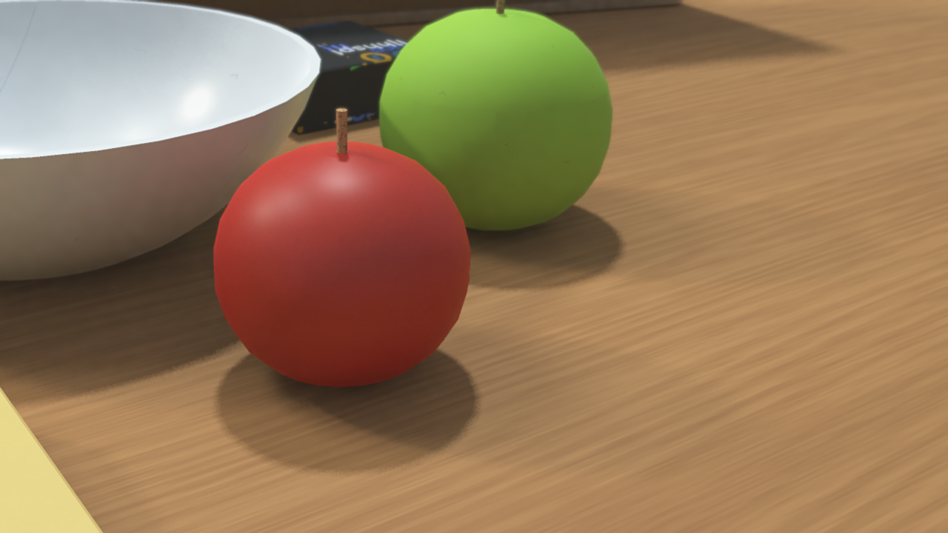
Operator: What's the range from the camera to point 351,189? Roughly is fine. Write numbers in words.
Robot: Twenty-eight centimetres
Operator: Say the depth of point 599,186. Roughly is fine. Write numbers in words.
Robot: Forty-five centimetres
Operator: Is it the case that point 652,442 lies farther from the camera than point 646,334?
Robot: No
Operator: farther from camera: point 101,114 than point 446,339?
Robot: Yes
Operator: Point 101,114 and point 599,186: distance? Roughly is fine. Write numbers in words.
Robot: Eighteen centimetres
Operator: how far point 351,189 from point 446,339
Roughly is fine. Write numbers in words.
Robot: Seven centimetres
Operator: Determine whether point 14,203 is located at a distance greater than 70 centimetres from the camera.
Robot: No
